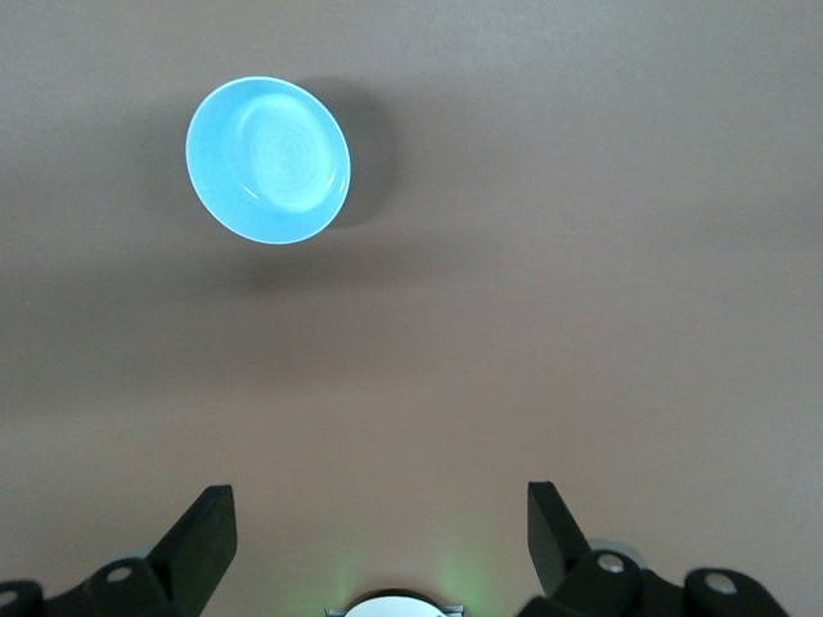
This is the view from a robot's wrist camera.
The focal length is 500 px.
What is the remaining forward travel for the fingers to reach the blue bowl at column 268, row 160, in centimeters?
26 centimeters
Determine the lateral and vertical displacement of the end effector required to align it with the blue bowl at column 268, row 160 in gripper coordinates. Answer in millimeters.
left 106 millimeters, up 153 millimeters
